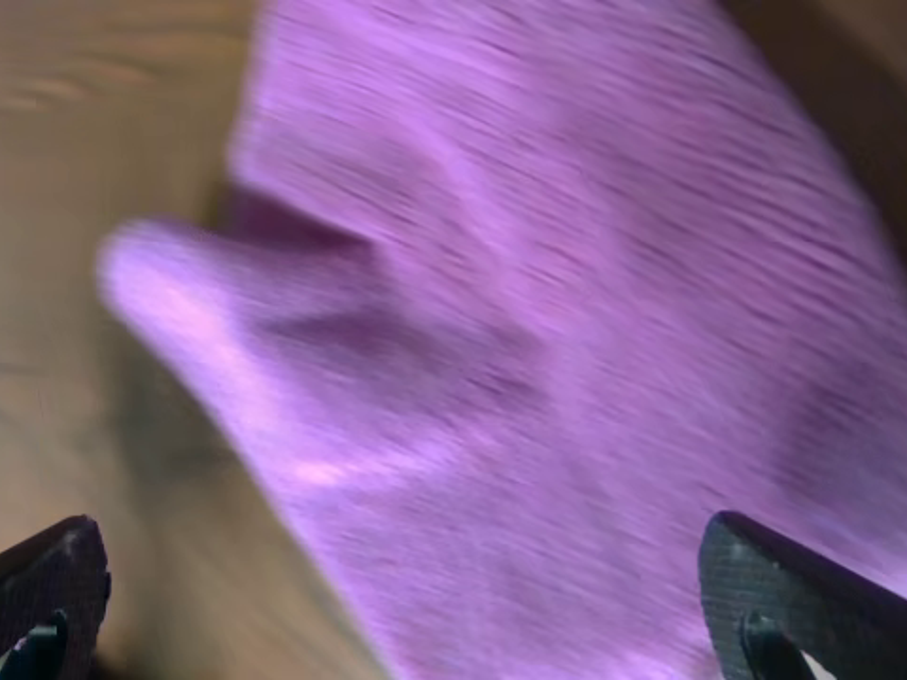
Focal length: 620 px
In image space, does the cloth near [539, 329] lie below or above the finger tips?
above
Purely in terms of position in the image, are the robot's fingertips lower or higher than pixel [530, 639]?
higher
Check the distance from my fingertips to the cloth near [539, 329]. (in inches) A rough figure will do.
4 inches
